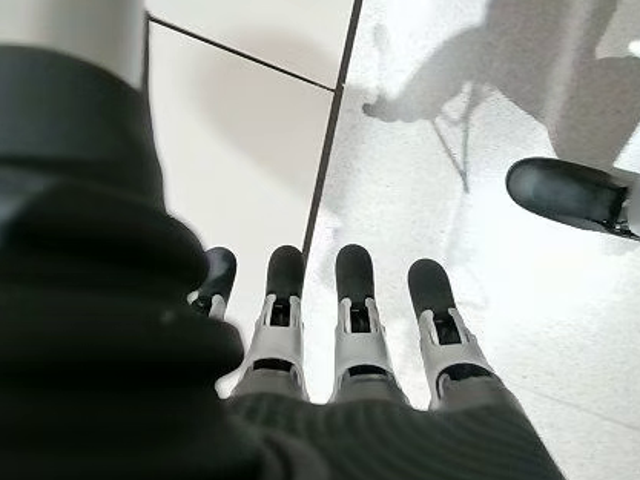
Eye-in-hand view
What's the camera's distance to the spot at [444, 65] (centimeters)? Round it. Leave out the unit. 58
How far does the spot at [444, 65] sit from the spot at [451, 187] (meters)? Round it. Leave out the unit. 0.15
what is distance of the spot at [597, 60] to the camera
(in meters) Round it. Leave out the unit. 0.54
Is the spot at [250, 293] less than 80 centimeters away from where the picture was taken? Yes
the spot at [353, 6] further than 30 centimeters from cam Yes
